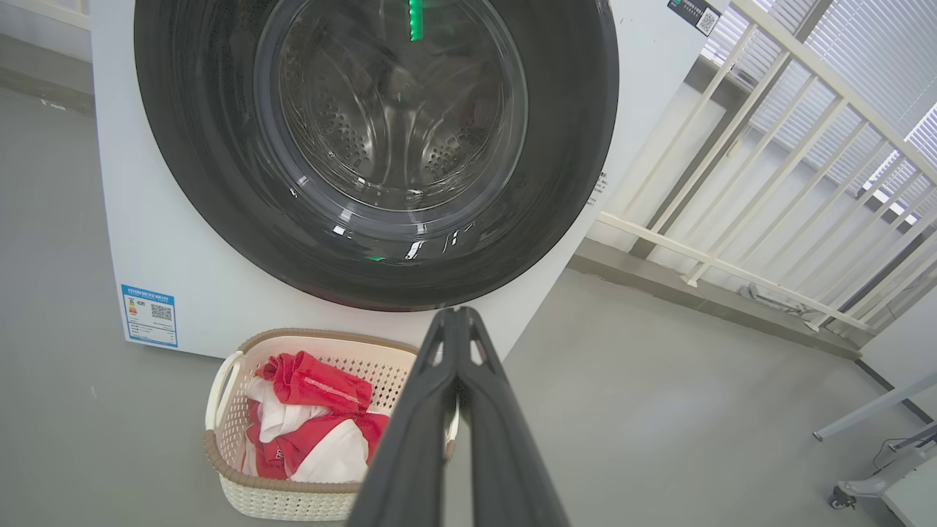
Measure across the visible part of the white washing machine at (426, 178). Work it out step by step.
Real size: about 63.2 cm
Edge pixels: (103, 178), (620, 178)
Apparent size = 620 - 103 = 517 px
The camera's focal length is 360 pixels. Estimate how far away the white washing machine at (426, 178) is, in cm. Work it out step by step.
Depth = focal length * real size / apparent size = 360 * 63.2 / 517 = 44.0 cm
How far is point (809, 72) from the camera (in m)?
1.36
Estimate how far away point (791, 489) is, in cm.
93.4
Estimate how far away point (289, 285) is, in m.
0.47
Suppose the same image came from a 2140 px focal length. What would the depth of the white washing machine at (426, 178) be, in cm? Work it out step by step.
Depth = focal length * real size / apparent size = 2140 * 63.2 / 517 = 261.6 cm
